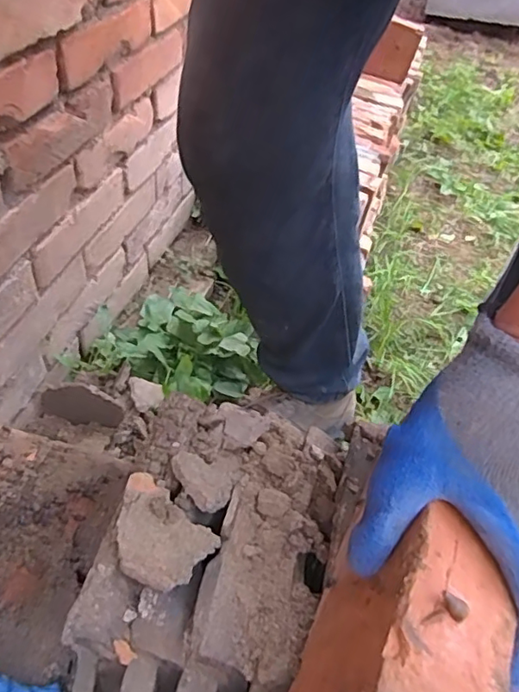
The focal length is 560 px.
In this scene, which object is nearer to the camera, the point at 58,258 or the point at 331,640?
the point at 331,640

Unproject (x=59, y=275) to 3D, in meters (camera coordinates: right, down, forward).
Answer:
(-0.266, -0.094, 0.747)

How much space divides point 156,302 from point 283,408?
1.049 feet

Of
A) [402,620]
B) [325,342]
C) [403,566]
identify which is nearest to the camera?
[402,620]

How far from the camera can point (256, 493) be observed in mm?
405

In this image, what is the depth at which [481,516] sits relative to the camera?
0.825ft

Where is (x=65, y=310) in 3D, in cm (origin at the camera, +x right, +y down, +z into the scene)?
(-27.1, -4.9, 77.9)

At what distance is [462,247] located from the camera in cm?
132.9

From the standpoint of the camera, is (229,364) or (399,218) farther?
(399,218)

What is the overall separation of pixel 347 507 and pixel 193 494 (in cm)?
11.1

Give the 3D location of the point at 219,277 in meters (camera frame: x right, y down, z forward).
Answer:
(-0.078, -0.130, 1.086)

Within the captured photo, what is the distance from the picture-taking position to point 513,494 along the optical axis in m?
0.247

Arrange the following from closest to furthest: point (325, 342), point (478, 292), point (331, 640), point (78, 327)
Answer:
point (331, 640), point (325, 342), point (78, 327), point (478, 292)

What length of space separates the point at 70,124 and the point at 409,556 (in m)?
0.641

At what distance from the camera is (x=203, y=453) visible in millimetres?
430

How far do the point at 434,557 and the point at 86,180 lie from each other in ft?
2.206

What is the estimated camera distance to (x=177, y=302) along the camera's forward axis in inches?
39.32

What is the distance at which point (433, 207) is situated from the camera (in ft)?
4.830

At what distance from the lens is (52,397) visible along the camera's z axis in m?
0.802

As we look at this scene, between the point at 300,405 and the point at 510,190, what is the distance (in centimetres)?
114.2

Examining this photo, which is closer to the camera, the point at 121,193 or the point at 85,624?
the point at 85,624

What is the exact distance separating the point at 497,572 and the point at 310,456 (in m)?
0.200

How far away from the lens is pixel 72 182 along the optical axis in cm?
72.4
